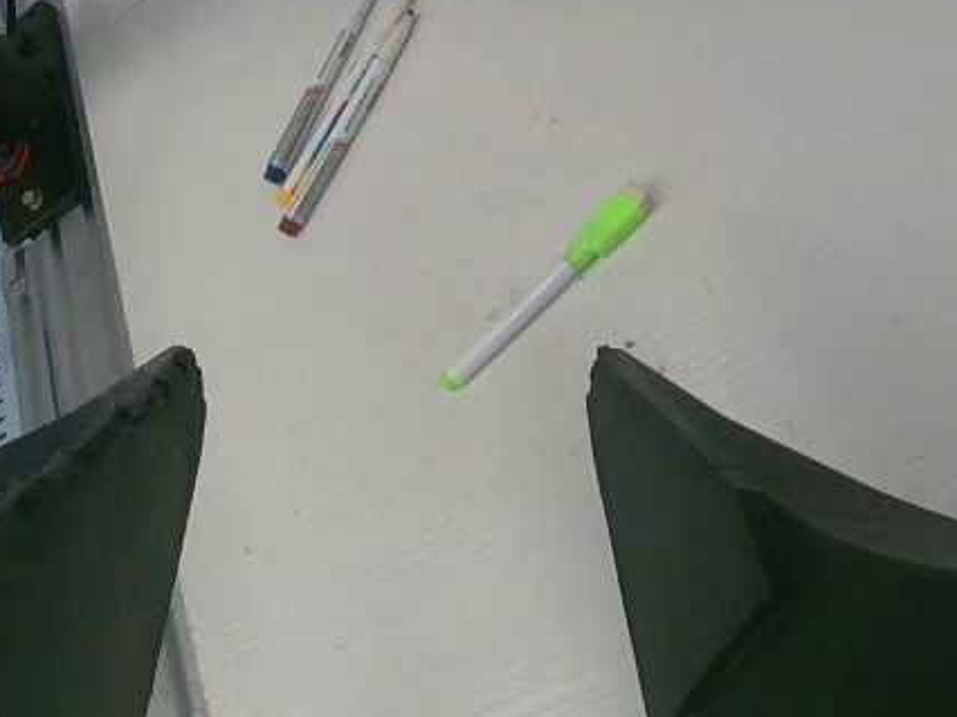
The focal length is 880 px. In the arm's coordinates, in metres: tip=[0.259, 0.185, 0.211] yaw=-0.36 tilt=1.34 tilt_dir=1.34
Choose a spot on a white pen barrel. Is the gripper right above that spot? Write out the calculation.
White pen barrel: pixel (564, 275)
Spot straight below the gripper: (674, 517)
Offset right in the picture ≈ -0.030 m
Offset up in the picture ≈ 0.096 m
Picture right, in the arm's axes = (cos(yaw), sin(yaw)) = (cos(-0.36), sin(-0.36)) = (0.936, -0.352)
Picture up, in the arm's axes = (-sin(yaw), cos(yaw)) = (0.352, 0.936)
Move = offset right × picture right + offset up × picture up = -0.030 × (0.936, -0.352) + 0.096 × (0.352, 0.936) = (0.006, 0.100) m
Target = tip + move = (0.259, 0.185) + (0.006, 0.100) = (0.265, 0.285) m
Length of the move = √(0.006² + 0.100²) = 0.100 m
Lined up (within 0.02 m)? 0.100 ≥ 0.02, so no
